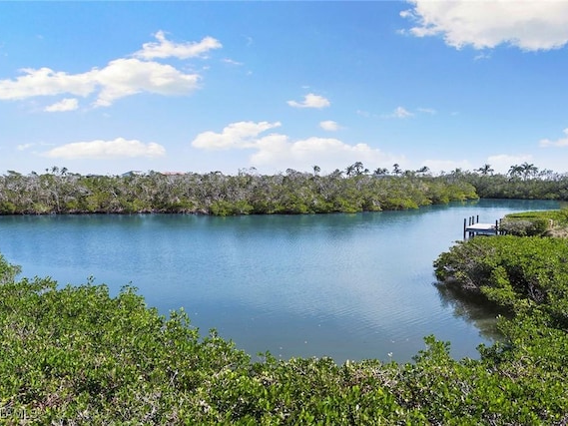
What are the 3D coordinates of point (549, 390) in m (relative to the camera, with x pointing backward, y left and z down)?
(-6.23, -3.73, 2.49)

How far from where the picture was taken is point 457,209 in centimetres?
6661

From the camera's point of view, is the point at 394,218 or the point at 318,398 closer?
the point at 318,398

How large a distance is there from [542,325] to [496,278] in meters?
6.52

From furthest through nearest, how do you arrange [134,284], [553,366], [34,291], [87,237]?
[87,237] > [134,284] > [34,291] > [553,366]

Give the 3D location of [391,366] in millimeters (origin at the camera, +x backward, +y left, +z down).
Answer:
(-7435, -1800, 2566)

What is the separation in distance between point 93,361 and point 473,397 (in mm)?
5829

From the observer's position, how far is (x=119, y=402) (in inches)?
242

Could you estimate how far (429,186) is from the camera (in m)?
76.6

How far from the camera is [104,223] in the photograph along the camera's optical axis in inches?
1914

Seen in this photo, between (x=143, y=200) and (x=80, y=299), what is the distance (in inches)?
2036

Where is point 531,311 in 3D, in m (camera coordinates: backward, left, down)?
(-14.99, -8.36, 3.33)

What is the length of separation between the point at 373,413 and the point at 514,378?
10.6 ft

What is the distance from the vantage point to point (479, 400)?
5.86 meters

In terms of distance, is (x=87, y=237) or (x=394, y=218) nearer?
(x=87, y=237)

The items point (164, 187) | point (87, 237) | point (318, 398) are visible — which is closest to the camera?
point (318, 398)

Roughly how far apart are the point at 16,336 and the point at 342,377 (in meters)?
6.46

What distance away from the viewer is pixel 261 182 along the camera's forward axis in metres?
63.4

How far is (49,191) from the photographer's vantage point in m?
58.7

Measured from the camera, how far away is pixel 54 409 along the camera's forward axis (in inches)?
232

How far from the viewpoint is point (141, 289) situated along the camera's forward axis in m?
20.7

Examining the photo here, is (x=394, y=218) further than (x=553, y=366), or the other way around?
(x=394, y=218)

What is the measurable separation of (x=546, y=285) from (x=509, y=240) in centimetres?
662
